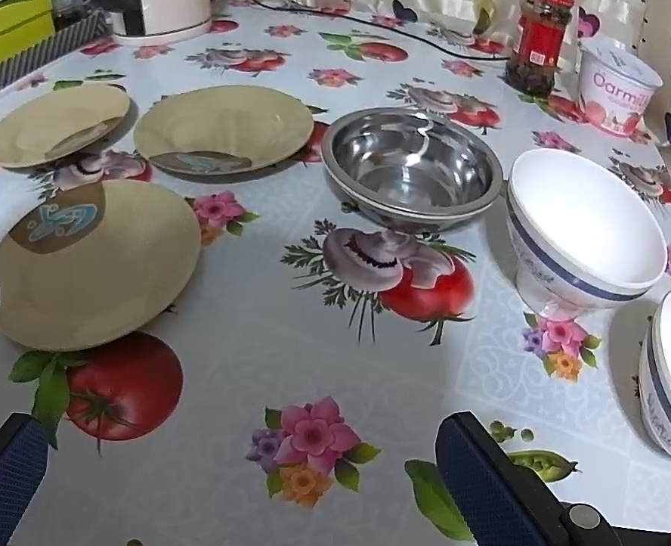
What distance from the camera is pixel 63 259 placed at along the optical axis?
26.8 centimetres

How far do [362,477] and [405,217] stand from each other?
0.490ft

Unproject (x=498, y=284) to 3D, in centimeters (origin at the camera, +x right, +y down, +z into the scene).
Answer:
(10.7, 0.7, 29.1)

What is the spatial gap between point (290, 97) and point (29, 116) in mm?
265

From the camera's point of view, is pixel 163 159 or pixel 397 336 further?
pixel 163 159

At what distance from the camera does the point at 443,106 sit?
44.9cm

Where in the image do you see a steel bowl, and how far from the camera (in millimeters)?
[413, 169], 351 millimeters

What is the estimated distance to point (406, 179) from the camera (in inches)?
13.89

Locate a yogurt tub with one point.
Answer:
(617, 86)

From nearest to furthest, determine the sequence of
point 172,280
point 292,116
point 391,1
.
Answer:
point 172,280 < point 292,116 < point 391,1

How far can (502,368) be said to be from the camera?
0.818 feet

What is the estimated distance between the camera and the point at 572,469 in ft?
0.689

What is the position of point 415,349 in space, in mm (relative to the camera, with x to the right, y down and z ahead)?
(45, 41, 253)

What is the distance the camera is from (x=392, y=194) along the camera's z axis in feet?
1.118

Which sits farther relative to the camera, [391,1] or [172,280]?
[391,1]

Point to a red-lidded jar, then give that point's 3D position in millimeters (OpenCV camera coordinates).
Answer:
[542, 35], at (252, -266, 450)

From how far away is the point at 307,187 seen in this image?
1.113 feet

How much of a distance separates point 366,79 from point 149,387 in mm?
394

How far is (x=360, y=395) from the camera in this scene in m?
0.231

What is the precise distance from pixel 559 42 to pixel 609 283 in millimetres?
389
